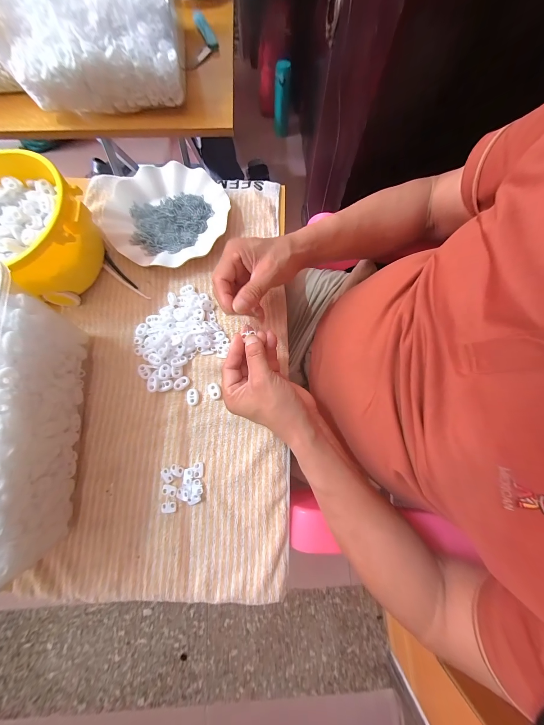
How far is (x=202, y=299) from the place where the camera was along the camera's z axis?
1.148 ft

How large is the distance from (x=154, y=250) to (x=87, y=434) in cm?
27.9

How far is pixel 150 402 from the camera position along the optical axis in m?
0.324

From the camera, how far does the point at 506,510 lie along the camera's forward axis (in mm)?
162

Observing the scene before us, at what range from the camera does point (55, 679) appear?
0.673 m

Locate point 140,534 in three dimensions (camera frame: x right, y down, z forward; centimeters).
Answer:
(-16.1, 21.1, 29.2)

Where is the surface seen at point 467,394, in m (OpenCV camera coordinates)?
(0.160, 0.026, 0.194)

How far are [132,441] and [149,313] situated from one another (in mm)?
182

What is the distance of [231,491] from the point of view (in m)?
0.301

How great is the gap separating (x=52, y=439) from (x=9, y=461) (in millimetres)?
49

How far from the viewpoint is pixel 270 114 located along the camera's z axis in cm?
137.3

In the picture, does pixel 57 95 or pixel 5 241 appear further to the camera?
pixel 57 95

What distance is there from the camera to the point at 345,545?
0.779ft

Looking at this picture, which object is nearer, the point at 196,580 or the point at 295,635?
the point at 196,580

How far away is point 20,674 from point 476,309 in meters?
1.376

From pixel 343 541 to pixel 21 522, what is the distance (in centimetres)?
30.6

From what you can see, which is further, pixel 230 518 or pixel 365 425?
pixel 230 518

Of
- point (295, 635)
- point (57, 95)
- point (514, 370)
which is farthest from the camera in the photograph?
point (295, 635)

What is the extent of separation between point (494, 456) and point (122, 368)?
0.408 metres

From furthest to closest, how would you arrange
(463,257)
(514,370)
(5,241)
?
(5,241) → (463,257) → (514,370)

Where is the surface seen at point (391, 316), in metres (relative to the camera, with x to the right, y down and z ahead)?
(0.127, -0.049, 0.252)

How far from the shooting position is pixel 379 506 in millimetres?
249

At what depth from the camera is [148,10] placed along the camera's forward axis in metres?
0.357
